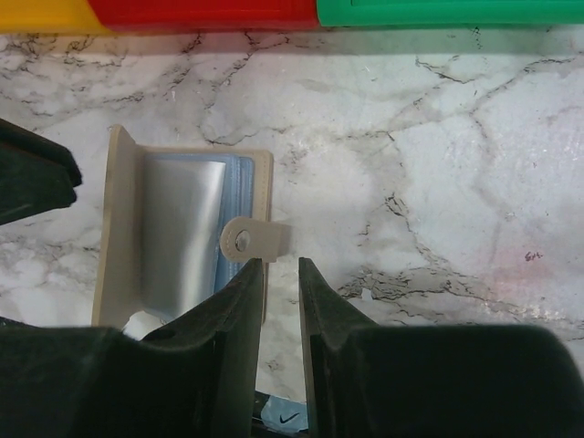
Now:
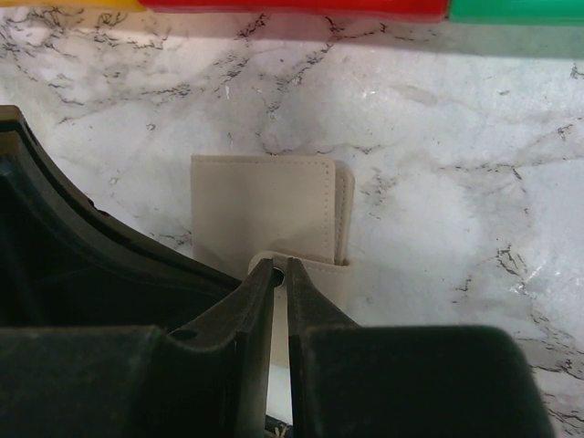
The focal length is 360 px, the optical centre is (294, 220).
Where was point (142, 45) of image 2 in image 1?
[104, 64]
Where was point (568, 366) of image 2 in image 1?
[449, 286]
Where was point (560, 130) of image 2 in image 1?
[415, 103]
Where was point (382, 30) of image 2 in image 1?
[287, 41]
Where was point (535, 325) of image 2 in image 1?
[420, 255]
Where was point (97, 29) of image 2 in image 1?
[66, 54]
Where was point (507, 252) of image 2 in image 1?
[392, 198]
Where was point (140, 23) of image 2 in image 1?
[103, 47]
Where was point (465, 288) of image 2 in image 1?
[366, 232]
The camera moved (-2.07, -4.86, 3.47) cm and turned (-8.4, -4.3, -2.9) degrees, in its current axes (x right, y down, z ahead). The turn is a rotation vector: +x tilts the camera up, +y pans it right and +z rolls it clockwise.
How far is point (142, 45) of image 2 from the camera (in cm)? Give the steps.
In image 1: (104, 64)
Lens distortion: small
Corrected for the turn = (104, 64) rotated by (8.4, 4.3, 2.9) degrees = (134, -6)
Parallax in y = -6 - 45 = -51 px
Pixels from centre = -6 - 220 = -226 px
Depth = (focal length * move down - pixels from centre * move ahead) / parallax = (360 * (-4.86) - (-226) * 3.47) / (-51) = (-1749.6 - (-784.22)) / (-51) = -965.38 / (-51) = 18.9 cm
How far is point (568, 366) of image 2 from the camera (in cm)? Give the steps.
In image 1: (449, 286)
Lens distortion: small
Corrected for the turn = (449, 286) rotated by (8.4, 4.3, 2.9) degrees = (477, 242)
Parallax in y = 242 - 366 = -124 px
Pixels from centre = 242 - 220 = 22 px
Depth = (focal length * move down - pixels from centre * move ahead) / parallax = (360 * (-4.86) - 22 * 3.47) / (-124) = (-1749.6 - 76.34) / (-124) = -1825.94 / (-124) = 14.7 cm
